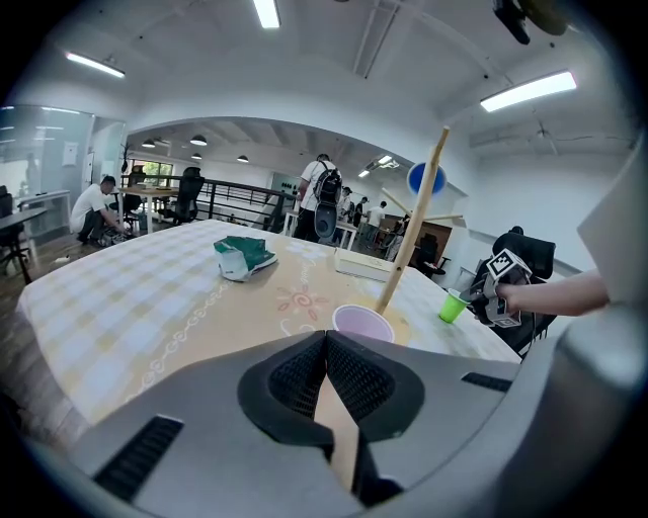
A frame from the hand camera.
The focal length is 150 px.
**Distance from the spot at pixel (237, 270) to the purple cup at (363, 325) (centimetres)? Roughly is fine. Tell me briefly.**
~25 centimetres

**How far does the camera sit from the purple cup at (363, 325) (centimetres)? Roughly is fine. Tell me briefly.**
Close to 19 centimetres.

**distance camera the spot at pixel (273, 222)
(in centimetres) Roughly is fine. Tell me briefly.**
The camera is 270 centimetres from the spot at pixel (273, 222).

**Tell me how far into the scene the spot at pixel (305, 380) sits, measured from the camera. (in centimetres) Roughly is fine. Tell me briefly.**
About 8 centimetres.

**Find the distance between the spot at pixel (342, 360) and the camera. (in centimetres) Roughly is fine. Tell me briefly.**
Somewhere near 8 centimetres.

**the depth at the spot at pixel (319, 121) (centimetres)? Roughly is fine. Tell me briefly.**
Looks like 204 centimetres.

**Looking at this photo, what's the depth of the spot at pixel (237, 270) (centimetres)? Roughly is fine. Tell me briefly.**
I'd say 28 centimetres.

